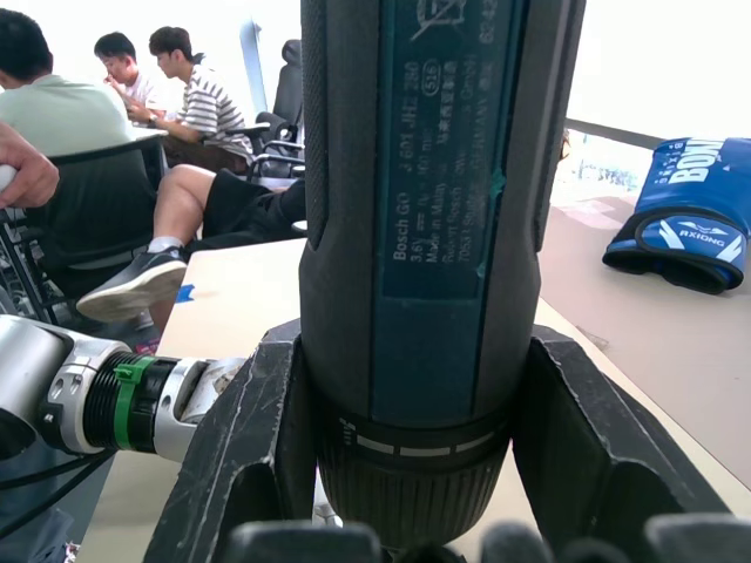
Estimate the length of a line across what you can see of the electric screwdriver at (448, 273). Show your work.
Real size ≈ 3.4 cm
Opposite edges: (300, 273), (537, 274)
Size in the image = sqrt((537 - 300)^2 + (274 - 273)^2) = 237 px
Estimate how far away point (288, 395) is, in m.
0.07
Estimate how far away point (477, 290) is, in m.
0.06
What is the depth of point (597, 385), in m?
0.07
